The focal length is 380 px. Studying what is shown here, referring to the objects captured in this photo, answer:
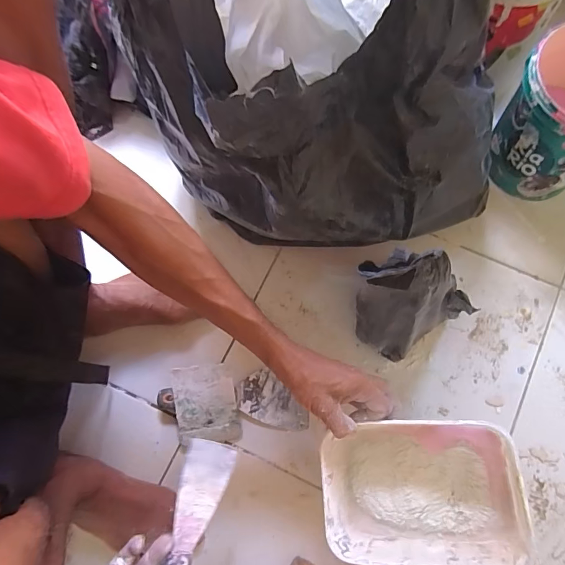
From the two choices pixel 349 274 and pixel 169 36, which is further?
pixel 349 274

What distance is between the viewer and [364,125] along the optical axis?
0.40 meters

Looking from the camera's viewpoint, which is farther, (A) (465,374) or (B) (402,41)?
(A) (465,374)

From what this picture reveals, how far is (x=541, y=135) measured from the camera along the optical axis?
0.49 m

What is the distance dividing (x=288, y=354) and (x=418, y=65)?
27.6cm

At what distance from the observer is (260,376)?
0.53m

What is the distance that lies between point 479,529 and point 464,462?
0.07 metres

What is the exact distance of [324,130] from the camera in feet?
1.32

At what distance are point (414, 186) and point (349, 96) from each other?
0.390 ft

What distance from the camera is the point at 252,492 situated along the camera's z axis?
49.1 centimetres

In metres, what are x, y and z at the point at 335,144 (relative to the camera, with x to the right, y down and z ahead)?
(0.057, -0.137, 0.408)

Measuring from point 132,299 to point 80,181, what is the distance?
25.3 cm

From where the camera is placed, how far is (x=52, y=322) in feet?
1.25

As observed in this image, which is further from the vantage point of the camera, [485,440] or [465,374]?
[465,374]

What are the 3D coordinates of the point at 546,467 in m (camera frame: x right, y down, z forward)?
(0.356, 0.249, 0.465)

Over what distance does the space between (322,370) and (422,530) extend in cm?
22.1

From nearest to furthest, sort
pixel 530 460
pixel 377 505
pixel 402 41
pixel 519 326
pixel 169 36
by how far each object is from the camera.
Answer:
1. pixel 402 41
2. pixel 169 36
3. pixel 377 505
4. pixel 530 460
5. pixel 519 326

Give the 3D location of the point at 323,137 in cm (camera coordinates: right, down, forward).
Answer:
(4.3, -14.2, 40.3)

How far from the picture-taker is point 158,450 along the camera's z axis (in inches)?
20.16

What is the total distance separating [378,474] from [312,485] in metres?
0.10

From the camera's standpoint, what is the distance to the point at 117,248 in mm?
342

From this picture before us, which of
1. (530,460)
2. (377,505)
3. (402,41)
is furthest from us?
(530,460)

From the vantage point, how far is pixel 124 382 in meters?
0.54
